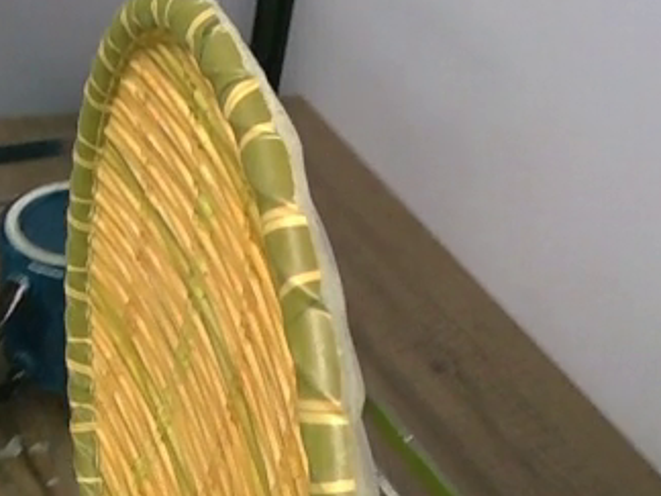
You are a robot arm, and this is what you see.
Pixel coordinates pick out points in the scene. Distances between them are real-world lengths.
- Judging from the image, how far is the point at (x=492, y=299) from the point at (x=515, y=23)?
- They're about 20.6 centimetres apart.
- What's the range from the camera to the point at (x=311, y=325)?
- I'd say 8.1 centimetres.
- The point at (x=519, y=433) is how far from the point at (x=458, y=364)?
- Just about 6.8 centimetres.
